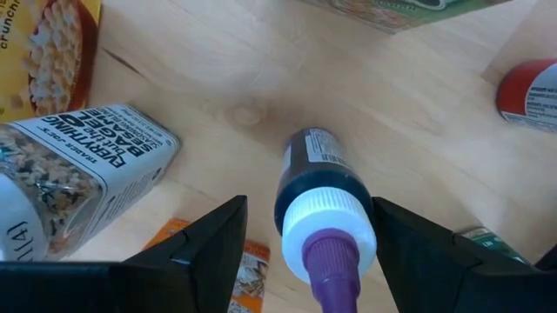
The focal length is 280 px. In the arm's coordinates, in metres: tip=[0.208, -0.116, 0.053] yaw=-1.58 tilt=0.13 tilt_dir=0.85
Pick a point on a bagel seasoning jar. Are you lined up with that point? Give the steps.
Bagel seasoning jar: at (70, 174)
Going straight down, the gripper lands at: (307, 208)
Offset right in the image ≈ -0.082 m
Offset up in the image ≈ 0.016 m
Image right, in the arm's axes = (cos(yaw), sin(yaw)) = (cos(-1.58), sin(-1.58)) = (-0.009, -1.000)
Image up, in the arm's axes = (-sin(yaw), cos(yaw)) = (1.000, -0.009)
Move = offset right · image right + offset up · image up = -0.082 · (-0.009, -1.000) + 0.016 · (1.000, -0.009) = (0.017, 0.082) m
Target = tip + move = (0.208, -0.116) + (0.017, 0.082) = (0.225, -0.034) m
Length of the move = √(0.017² + 0.082²) = 0.084 m
Lined up (within 0.02 m)? 0.084 ≥ 0.02, so no
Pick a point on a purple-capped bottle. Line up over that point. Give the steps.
Purple-capped bottle: at (315, 204)
Going straight down, the gripper lands at: (307, 208)
Offset right in the image ≈ 0.003 m
Offset up in the image ≈ 0.014 m
Image right, in the arm's axes = (cos(yaw), sin(yaw)) = (cos(-1.58), sin(-1.58)) = (-0.009, -1.000)
Image up, in the arm's axes = (-sin(yaw), cos(yaw)) = (1.000, -0.009)
Move = offset right · image right + offset up · image up = 0.003 · (-0.009, -1.000) + 0.014 · (1.000, -0.009) = (0.014, -0.003) m
Target = tip + move = (0.208, -0.116) + (0.014, -0.003) = (0.222, -0.119) m
Length of the move = √(0.014² + (-0.003)²) = 0.014 m
Lined up already (within 0.02 m)? 0.014 < 0.02, so yes
